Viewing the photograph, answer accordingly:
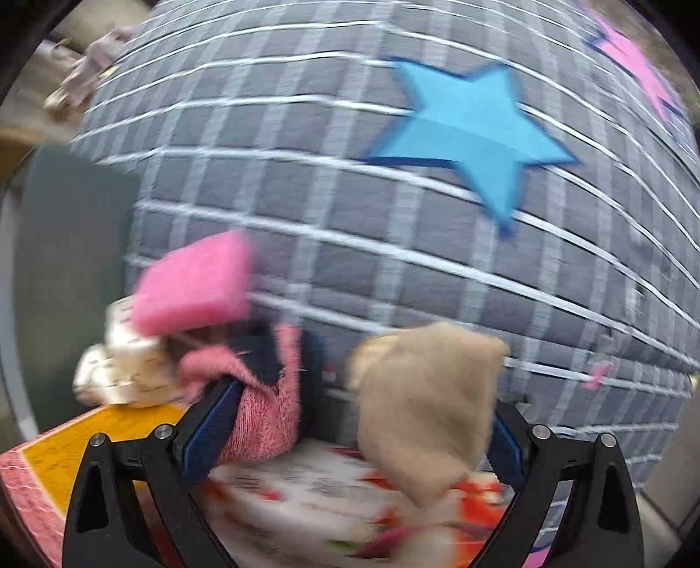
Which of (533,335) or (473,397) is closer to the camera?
(473,397)

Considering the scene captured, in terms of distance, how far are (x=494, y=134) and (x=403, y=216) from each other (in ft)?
0.255

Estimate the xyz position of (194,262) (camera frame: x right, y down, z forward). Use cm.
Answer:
(-7.6, -1.7, 11.3)

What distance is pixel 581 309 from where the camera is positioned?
4.67 inches

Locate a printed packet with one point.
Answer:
(306,490)

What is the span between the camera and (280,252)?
5.30 inches

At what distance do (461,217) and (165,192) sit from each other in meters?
0.181

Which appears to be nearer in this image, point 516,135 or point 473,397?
point 473,397

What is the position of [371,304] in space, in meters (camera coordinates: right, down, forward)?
(0.009, 0.003, 0.132)

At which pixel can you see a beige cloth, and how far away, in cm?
(429, 402), 7.8 cm

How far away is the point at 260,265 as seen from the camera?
136 mm

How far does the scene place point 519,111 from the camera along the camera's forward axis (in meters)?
0.113

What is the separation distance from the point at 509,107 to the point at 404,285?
132 mm

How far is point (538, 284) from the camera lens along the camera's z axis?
4.79 inches

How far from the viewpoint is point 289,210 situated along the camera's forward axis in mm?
132

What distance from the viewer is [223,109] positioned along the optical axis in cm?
13.0

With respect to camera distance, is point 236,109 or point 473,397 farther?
point 236,109

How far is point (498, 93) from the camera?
113 millimetres

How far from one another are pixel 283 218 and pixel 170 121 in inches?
5.27
